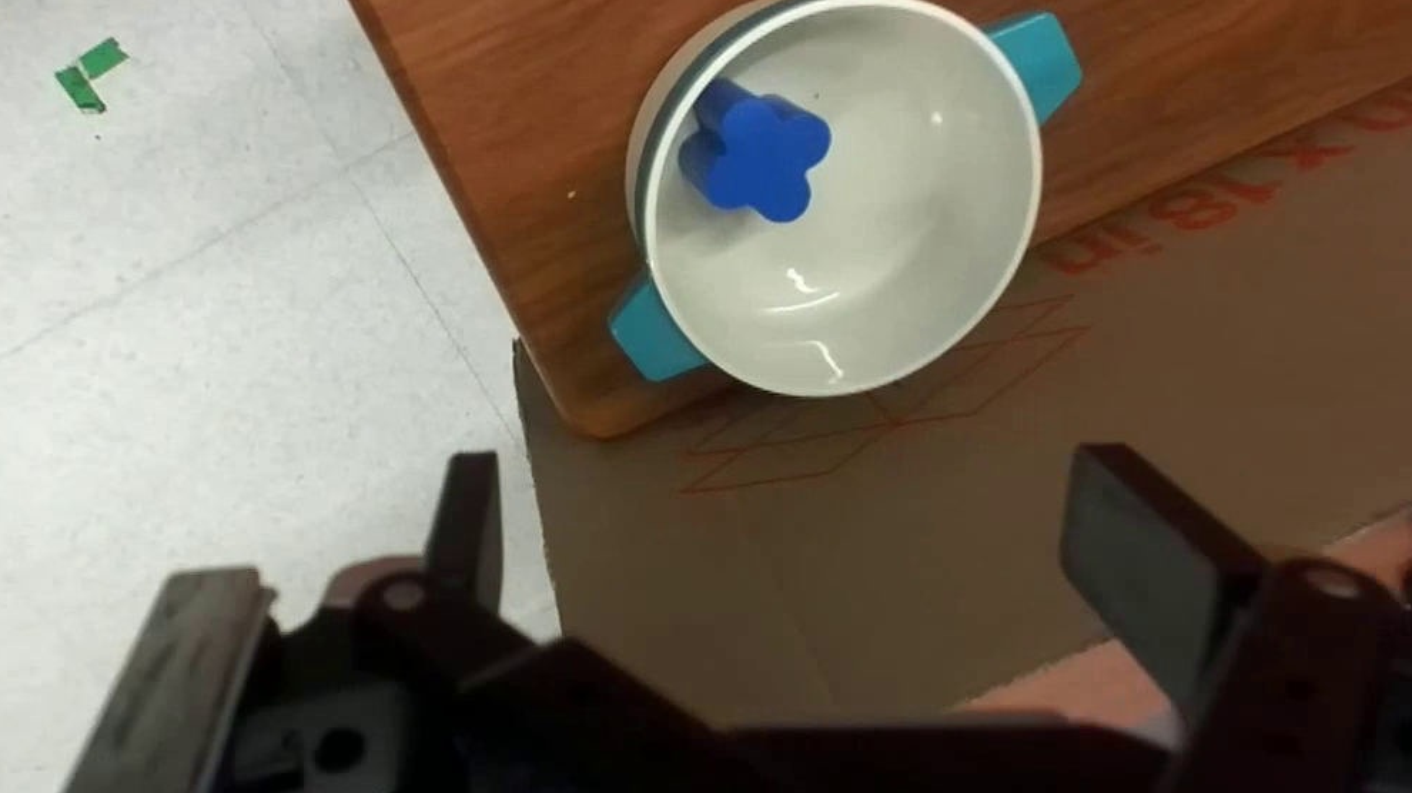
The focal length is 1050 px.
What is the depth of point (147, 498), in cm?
122.7
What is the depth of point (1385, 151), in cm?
38.8
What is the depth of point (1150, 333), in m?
0.358
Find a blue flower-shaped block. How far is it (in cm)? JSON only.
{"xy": [749, 157], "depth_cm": 34.0}
